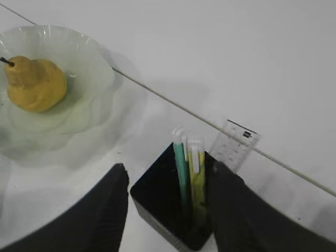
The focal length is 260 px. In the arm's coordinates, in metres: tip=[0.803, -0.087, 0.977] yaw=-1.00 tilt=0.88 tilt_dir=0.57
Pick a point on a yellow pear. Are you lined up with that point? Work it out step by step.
Yellow pear: at (36, 82)
Spot straight below the gripper: (164, 210)
Error right in the picture: about -0.160 m
Error up in the picture: about 0.155 m
Picture right, in the arm's axes = (cos(yaw), sin(yaw)) = (cos(-1.00), sin(-1.00)) = (0.540, -0.841)
Picture up, in the arm's axes = (-sin(yaw), cos(yaw)) = (0.841, 0.540)
Move = error right * picture right + error up * picture up = -0.160 * (0.540, -0.841) + 0.155 * (0.841, 0.540) = (0.044, 0.218) m
Goal = tip + move = (0.803, -0.087) + (0.044, 0.218) = (0.847, 0.131) m
Length of the move = sqrt(0.044^2 + 0.218^2) = 0.222 m
Lined up (within 0.02 m)? 0.222 >= 0.02, so no
